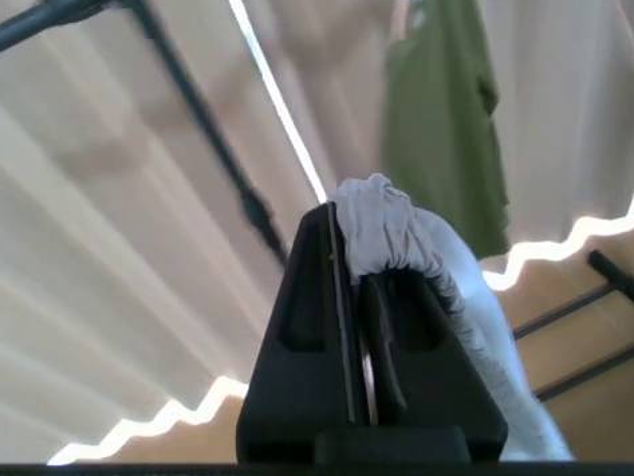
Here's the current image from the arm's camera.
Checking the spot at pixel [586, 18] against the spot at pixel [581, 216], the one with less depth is the spot at pixel [586, 18].
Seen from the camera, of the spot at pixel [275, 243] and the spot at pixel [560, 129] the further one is the spot at pixel [560, 129].
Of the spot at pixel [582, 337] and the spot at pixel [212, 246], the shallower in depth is the spot at pixel [212, 246].
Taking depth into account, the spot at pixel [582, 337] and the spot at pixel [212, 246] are 94.7 cm apart.
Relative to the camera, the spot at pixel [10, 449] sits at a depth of 122.4 cm.
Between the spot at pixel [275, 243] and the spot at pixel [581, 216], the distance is 94.5 cm.
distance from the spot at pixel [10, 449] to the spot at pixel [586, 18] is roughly 176.9 cm
